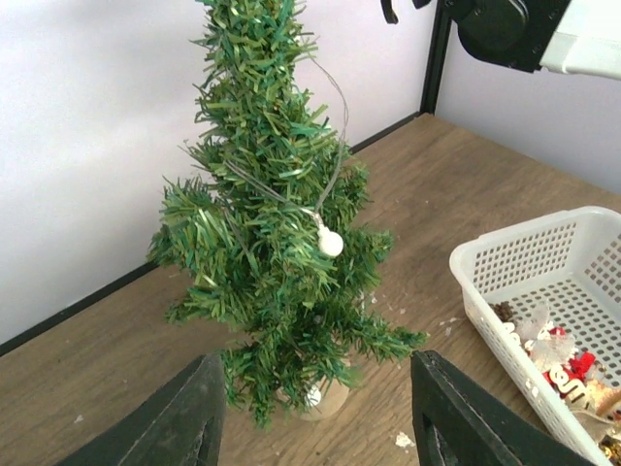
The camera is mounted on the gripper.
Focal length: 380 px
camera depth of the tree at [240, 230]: 10 inches
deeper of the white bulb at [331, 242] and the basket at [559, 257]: The basket
